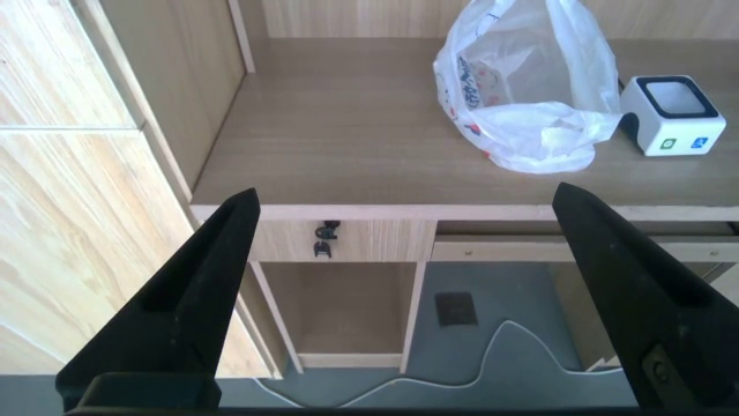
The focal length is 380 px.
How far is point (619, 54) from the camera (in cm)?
74.4
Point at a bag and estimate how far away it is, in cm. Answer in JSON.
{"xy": [524, 64], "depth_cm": 64.6}
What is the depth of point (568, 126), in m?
0.45
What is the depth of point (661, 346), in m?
0.08
